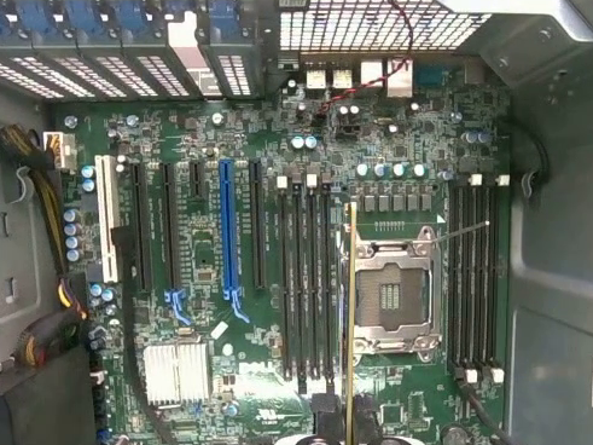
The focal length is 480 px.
Is the silver heatsink too wide to be grasped by fingers that can open only to 6 centimetres? Answer in JSON. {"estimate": false}
Horizontally speaking, does the silver heatsink need to move left or right to be in the middle of the image? Answer in JSON. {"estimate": "right"}
Moving the silver heatsink toward the blue expansion socket located at (226, 230): up or down, as seen in the picture? Answer in JSON. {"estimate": "up"}
As the frame is displayed, does the square silver processor socket located at (391, 299) sit down or up from the blue expansion socket located at (226, 230)? Answer in JSON. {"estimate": "down"}
Horizontal direction for moving the blue expansion socket located at (226, 230) to the square silver processor socket located at (391, 299)? (left/right)
Answer in JSON. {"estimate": "right"}
